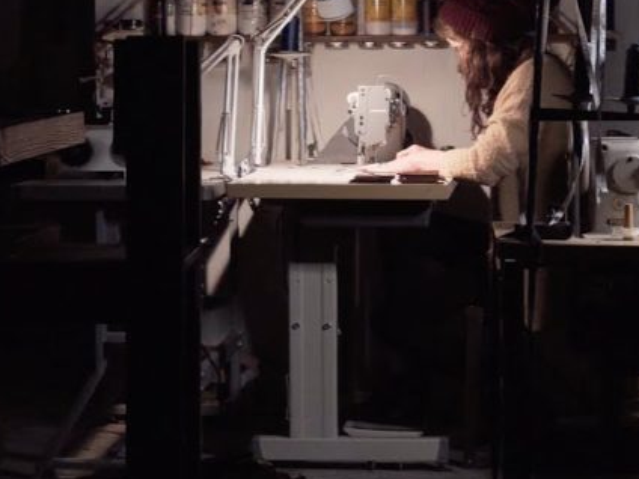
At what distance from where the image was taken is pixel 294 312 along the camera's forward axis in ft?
14.2

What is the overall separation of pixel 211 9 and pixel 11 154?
123 inches

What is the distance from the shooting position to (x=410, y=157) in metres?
4.47

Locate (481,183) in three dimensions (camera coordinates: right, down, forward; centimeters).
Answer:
(47, -16, 439)

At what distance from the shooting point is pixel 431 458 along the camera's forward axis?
4343 mm

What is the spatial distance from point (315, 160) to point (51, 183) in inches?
42.8

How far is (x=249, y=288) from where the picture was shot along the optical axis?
5.38 metres

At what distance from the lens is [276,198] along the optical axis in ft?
13.9

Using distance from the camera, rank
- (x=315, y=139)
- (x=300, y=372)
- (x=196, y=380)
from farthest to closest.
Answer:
1. (x=315, y=139)
2. (x=300, y=372)
3. (x=196, y=380)

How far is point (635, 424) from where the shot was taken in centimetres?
479

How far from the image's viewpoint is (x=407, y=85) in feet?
16.9

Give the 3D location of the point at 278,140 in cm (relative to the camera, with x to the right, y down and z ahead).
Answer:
(-14, -34, 521)

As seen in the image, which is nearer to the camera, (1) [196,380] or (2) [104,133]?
(1) [196,380]

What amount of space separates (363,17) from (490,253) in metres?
1.12

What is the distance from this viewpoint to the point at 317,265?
4310 mm

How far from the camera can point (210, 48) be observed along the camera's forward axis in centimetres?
514

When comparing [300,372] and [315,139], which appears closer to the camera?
[300,372]

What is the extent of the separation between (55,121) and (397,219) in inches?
86.2

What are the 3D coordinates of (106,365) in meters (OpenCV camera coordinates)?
(-0.70, 0.41, 5.05)

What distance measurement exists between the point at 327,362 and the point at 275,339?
3.46 ft

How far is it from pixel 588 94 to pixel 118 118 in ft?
5.37

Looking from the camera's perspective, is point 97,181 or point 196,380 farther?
point 97,181

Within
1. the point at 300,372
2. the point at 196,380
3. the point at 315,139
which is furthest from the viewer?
the point at 315,139
